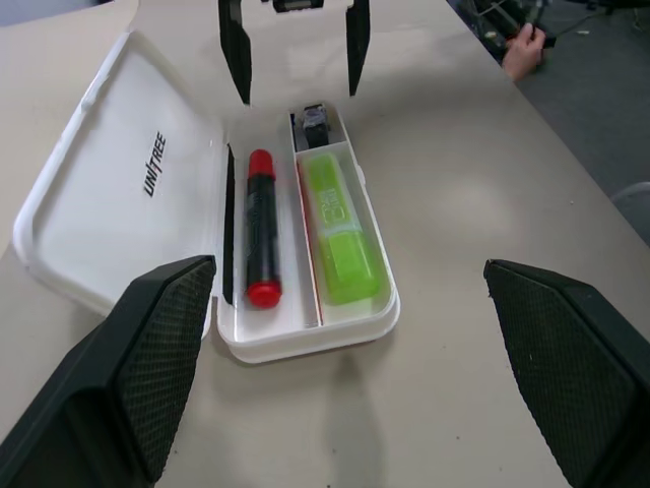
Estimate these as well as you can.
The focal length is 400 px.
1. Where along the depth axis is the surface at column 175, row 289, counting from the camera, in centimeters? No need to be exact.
8 cm
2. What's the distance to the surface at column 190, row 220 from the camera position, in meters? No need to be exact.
0.22 m
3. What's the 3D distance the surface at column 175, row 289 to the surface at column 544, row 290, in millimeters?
72 mm
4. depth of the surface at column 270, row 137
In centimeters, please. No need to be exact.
30 cm
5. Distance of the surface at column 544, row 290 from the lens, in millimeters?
77 mm
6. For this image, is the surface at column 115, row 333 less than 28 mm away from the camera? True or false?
false
